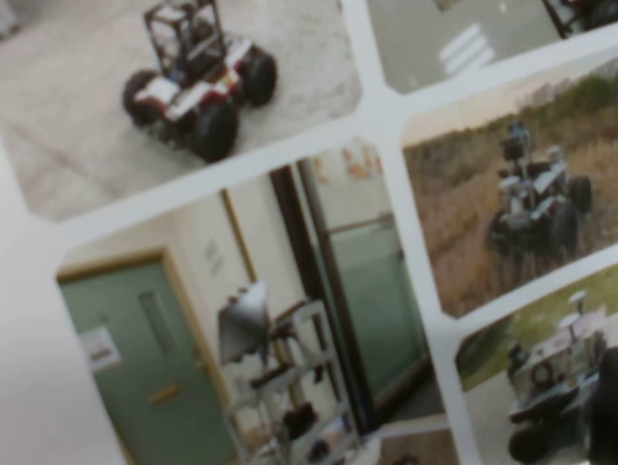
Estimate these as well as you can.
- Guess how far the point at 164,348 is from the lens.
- about 9.6 cm
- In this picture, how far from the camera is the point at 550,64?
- about 10.9 cm
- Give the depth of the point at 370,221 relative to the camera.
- about 10.3 cm
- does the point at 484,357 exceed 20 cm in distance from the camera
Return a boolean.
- false
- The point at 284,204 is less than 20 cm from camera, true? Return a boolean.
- true
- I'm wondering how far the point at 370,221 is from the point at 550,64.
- about 3.3 cm
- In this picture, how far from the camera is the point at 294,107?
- about 9.8 cm
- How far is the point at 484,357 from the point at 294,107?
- about 4.5 cm
